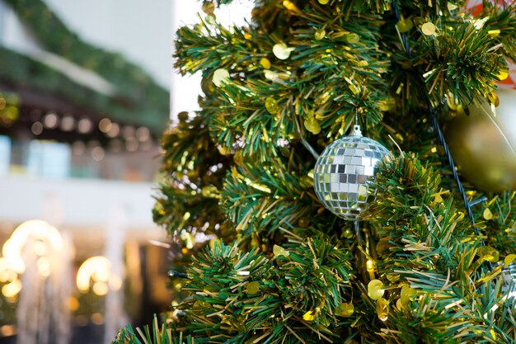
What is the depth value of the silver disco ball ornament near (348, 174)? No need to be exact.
roughly 463 mm
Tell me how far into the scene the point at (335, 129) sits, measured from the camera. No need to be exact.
roughly 512 mm
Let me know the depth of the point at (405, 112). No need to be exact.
roughly 535 mm
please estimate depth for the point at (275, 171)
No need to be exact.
roughly 524 mm
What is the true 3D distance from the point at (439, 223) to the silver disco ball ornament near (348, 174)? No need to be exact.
roughly 67 mm
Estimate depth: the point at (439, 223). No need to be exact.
roughly 424 mm
